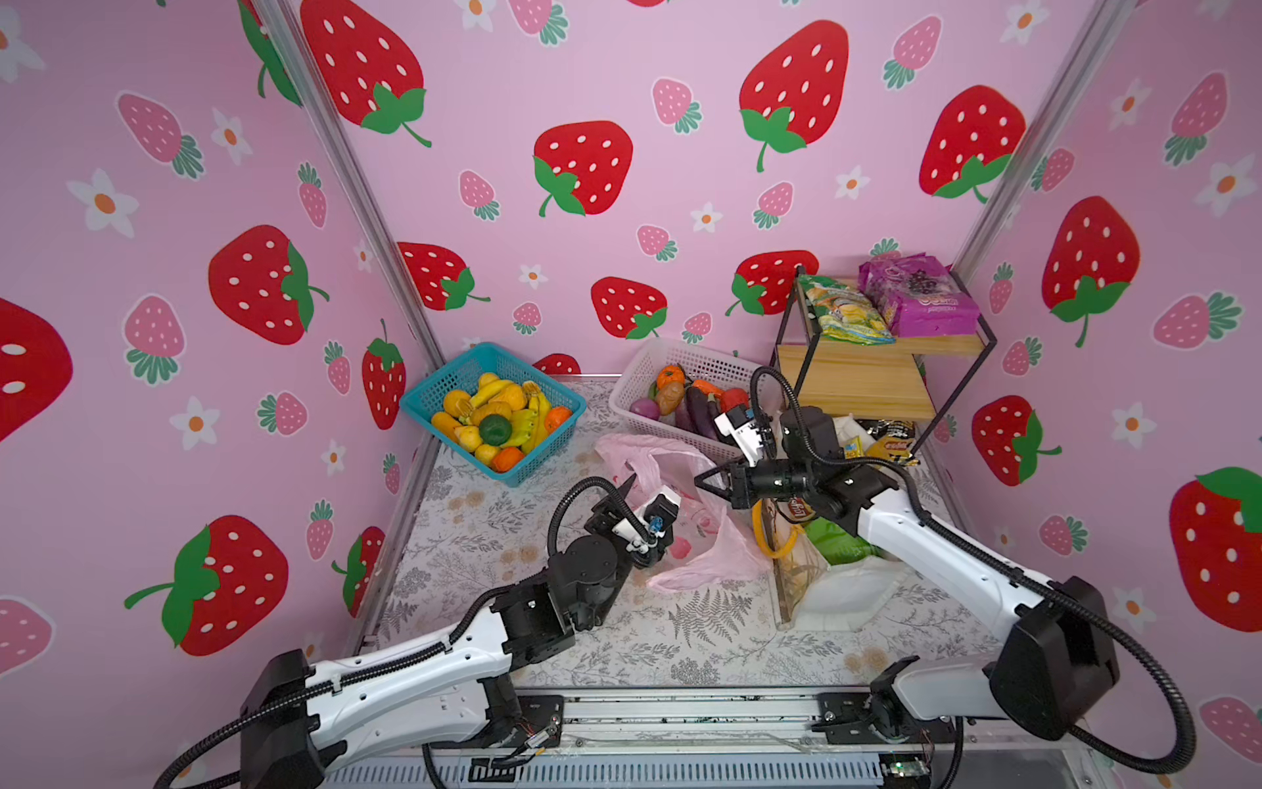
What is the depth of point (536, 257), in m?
1.021
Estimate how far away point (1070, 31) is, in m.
0.737
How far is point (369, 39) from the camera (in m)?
0.735
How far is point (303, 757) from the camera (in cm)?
41.0
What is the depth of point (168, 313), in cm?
55.4
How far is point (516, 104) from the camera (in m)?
0.803
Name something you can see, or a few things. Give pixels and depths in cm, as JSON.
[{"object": "small orange pumpkin", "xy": [669, 374], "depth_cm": 117.5}, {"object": "brown potato", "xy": [670, 394], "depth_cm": 111.5}, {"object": "purple snack bag", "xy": [919, 296], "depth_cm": 78.9}, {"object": "purple onion", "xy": [647, 407], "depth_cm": 111.3}, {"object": "green lime", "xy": [495, 430], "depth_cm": 101.1}, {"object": "green yellow snack bag", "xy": [844, 315], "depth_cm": 80.0}]
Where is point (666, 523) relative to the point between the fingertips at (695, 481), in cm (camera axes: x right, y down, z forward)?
-5.3, 2.4, -20.6
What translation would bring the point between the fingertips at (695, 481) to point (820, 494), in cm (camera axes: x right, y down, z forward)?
14.3, -0.3, -16.0
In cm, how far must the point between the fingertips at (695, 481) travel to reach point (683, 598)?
25.9
